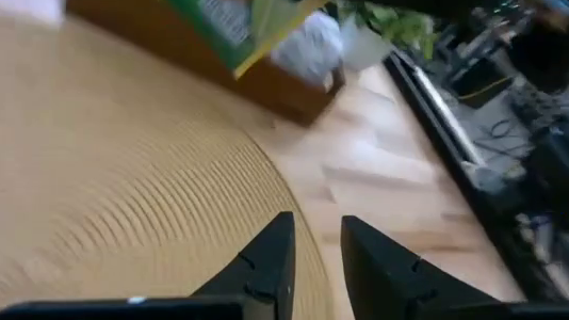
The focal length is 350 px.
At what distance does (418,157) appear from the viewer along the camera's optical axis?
0.509 m

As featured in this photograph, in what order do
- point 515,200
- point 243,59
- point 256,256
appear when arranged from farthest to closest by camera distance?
point 515,200
point 243,59
point 256,256

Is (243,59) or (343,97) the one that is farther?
(343,97)

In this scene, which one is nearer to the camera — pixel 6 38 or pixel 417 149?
pixel 6 38

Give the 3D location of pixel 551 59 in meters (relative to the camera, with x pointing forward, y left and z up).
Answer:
(0.147, -0.115, 0.044)

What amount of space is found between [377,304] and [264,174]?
0.226 metres

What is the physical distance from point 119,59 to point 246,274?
267mm

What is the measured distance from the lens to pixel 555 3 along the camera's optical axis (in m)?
0.139

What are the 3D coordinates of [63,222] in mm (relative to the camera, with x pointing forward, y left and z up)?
(183, 118, -33)

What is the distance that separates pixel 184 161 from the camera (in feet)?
0.836

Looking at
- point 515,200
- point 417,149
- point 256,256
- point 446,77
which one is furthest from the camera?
point 446,77

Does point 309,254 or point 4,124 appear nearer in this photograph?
point 4,124

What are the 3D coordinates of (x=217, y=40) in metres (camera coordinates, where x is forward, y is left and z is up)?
(0.299, 0.057, 0.103)

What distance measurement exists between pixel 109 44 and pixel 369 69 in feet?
1.440

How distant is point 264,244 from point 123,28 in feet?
0.898

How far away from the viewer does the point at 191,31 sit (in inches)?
11.54

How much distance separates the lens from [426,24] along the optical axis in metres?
0.469

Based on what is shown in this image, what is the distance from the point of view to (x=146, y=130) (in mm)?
252

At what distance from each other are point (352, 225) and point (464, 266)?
0.372 m

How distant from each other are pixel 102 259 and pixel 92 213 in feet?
0.091

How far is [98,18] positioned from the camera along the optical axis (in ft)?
0.919

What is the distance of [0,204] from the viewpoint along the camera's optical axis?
0.172 metres

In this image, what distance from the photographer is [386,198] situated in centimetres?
38.8
